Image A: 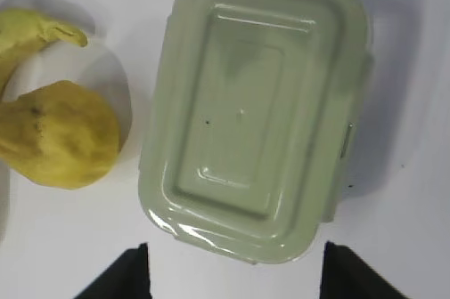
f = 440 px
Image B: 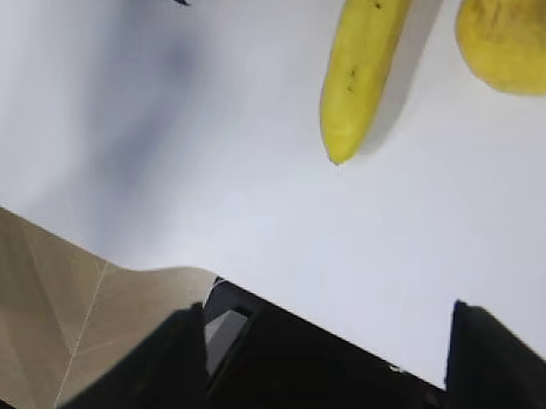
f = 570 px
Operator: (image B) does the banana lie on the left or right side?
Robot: right
